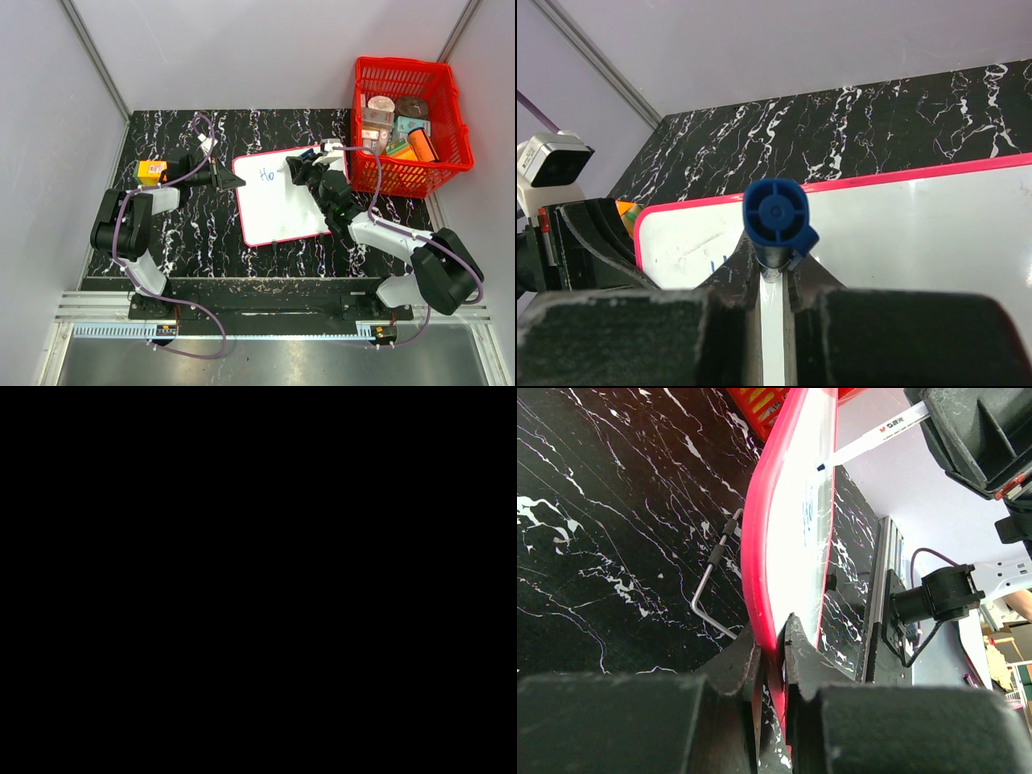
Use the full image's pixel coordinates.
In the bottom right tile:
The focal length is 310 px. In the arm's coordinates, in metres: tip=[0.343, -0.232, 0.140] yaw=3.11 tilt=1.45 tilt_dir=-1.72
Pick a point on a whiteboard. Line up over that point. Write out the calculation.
Whiteboard: pixel (794, 549)
Going straight down, the gripper lands at: (771, 624)
Offset right in the picture ≈ -0.008 m, after correcting for the viewing angle (in raw pixels, the point is right of the landing spot)
Offset up in the picture ≈ 0.028 m
Picture right, in the arm's axes = (cos(yaw), sin(yaw)) = (cos(3.11), sin(3.11)) = (-1.000, 0.032)
Picture up, in the arm's axes = (-sin(yaw), cos(yaw)) = (-0.032, -1.000)
Move = offset right * picture right + offset up * picture up = -0.008 * (-1.000, 0.032) + 0.028 * (-0.032, -1.000) = (0.007, -0.028) m
New position = tip + move = (0.343, -0.232) + (0.007, -0.028) = (0.350, -0.260) m
Length of the move = sqrt(0.007^2 + (-0.028)^2) = 0.029 m
Lined up already (within 0.02 m)? 0.029 >= 0.02, so no
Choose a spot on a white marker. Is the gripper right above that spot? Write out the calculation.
White marker: pixel (880, 432)
Going straight down, the gripper lands at: (771, 624)
Offset right in the picture ≈ 0.027 m
Offset up in the picture ≈ 0.113 m
Picture right, in the arm's axes = (cos(yaw), sin(yaw)) = (cos(3.11), sin(3.11)) = (-1.000, 0.032)
Picture up, in the arm's axes = (-sin(yaw), cos(yaw)) = (-0.032, -1.000)
Move = offset right * picture right + offset up * picture up = 0.027 * (-1.000, 0.032) + 0.113 * (-0.032, -1.000) = (-0.031, -0.112) m
New position = tip + move = (0.343, -0.232) + (-0.031, -0.112) = (0.312, -0.344) m
Length of the move = sqrt((-0.031)^2 + (-0.112)^2) = 0.116 m
Lined up (within 0.02 m)? 0.116 >= 0.02, so no
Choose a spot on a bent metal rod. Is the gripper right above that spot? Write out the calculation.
Bent metal rod: pixel (716, 554)
Going straight down, the gripper lands at: (771, 624)
Offset right in the picture ≈ 0.044 m, after correcting for the viewing angle (in raw pixels, the point is left of the landing spot)
Offset up in the picture ≈ 0.130 m
Picture right, in the arm's axes = (cos(yaw), sin(yaw)) = (cos(3.11), sin(3.11)) = (-1.000, 0.032)
Picture up, in the arm's axes = (-sin(yaw), cos(yaw)) = (-0.032, -1.000)
Move = offset right * picture right + offset up * picture up = 0.044 * (-1.000, 0.032) + 0.130 * (-0.032, -1.000) = (-0.048, -0.129) m
New position = tip + move = (0.343, -0.232) + (-0.048, -0.129) = (0.295, -0.361) m
Length of the move = sqrt((-0.048)^2 + (-0.129)^2) = 0.138 m
Lined up (within 0.02 m)? 0.138 >= 0.02, so no
